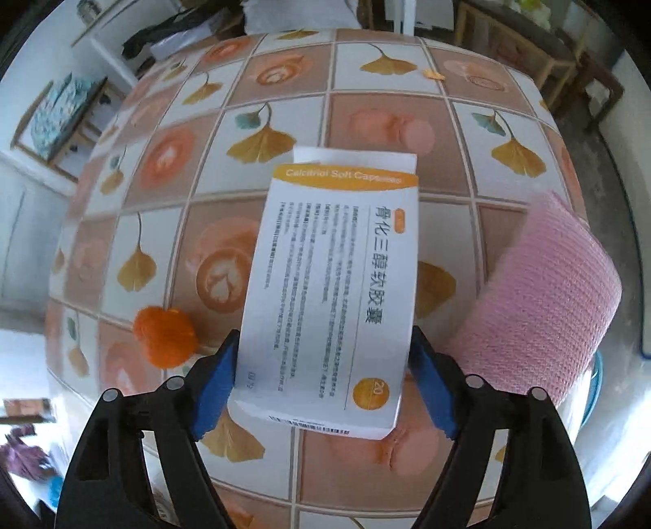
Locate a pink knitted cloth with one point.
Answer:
(537, 304)

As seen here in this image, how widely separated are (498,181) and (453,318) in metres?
0.097

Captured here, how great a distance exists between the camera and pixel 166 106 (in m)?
0.205

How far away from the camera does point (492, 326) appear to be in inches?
4.35

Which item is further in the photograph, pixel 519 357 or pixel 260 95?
pixel 260 95

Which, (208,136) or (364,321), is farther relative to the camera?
(208,136)

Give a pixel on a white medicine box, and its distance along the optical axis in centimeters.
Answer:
[334,284], 9.8 centimeters

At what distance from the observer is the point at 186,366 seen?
0.131 meters

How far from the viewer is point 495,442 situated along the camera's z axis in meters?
0.092

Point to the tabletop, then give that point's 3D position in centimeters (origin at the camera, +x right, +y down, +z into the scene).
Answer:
(386, 101), at (4.8, -12.6, 15.4)

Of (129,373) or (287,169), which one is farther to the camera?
(129,373)

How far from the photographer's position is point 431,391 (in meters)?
0.079

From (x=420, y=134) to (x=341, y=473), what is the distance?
0.216 metres

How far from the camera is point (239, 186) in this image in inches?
6.05

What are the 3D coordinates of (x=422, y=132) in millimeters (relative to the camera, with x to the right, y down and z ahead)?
(68, -93, 143)

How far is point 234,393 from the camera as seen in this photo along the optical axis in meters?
0.090

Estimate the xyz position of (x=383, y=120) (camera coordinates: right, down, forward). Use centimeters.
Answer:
(4.2, -10.4, 15.0)

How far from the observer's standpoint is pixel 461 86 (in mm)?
149

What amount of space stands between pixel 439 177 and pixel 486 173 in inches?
1.44

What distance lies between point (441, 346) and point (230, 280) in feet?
0.400
